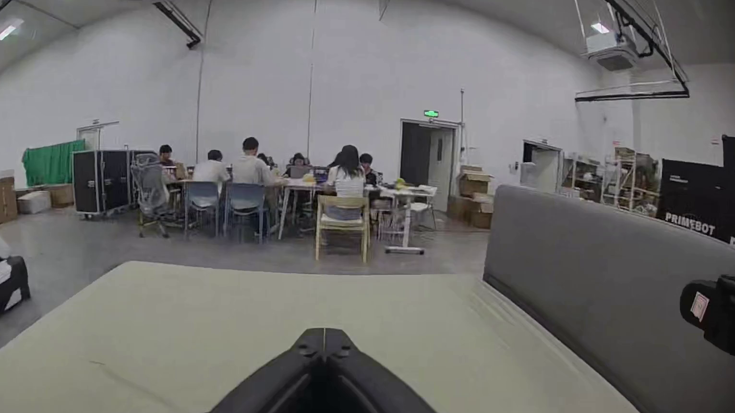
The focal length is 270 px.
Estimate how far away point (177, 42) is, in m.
5.090
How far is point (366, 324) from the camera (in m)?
0.920
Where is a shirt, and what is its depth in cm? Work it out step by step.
Location: (251, 171)
Edge pixels: (232, 168), (271, 171)
Size in the image = sqrt((271 - 232)^2 + (171 - 168)^2) = 39 px
Actual size ≈ 46.6 cm
Depth = focal length * actual size / size in the image = 270 * 46.6 / 39 = 322.6 cm
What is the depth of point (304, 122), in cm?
564.7
